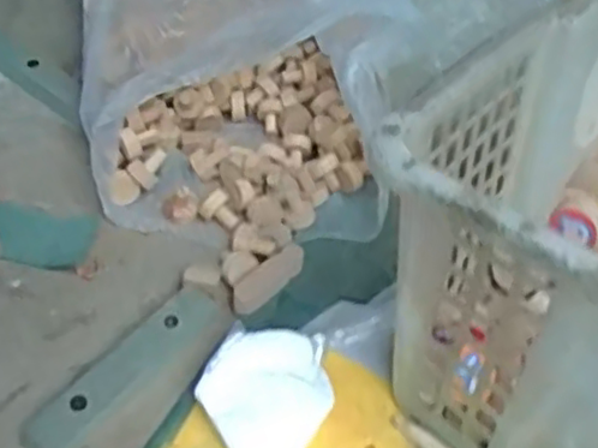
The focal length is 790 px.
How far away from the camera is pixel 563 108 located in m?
0.422

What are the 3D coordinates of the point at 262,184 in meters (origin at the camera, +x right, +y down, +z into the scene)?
(-0.022, -0.024, 0.475)

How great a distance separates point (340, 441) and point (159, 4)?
268mm

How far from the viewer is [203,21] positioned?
0.458m

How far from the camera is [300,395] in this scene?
39.1 centimetres

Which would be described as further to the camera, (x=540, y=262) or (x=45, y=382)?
(x=45, y=382)

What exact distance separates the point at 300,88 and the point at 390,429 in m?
0.232

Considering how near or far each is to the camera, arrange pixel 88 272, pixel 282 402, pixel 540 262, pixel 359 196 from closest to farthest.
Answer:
pixel 540 262 < pixel 282 402 < pixel 88 272 < pixel 359 196

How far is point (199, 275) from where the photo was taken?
430mm

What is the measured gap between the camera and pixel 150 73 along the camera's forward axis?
43.4 centimetres

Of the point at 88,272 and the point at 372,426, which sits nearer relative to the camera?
the point at 372,426

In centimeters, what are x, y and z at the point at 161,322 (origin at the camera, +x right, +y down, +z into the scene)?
(-7.0, 5.0, 40.7)

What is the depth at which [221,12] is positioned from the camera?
45.9 centimetres

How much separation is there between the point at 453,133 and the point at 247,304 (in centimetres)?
15.4

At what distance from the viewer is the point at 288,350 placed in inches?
15.59

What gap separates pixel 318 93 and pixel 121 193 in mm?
147

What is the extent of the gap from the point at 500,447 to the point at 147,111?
27.4cm

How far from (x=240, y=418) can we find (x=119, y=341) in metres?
0.075

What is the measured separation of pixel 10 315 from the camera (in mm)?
422

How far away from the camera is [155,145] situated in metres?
0.476

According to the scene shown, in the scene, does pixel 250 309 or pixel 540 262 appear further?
pixel 250 309

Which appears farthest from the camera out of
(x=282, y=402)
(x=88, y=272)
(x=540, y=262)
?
(x=88, y=272)

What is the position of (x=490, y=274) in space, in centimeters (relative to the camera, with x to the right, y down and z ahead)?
(7.0, 1.8, 29.4)
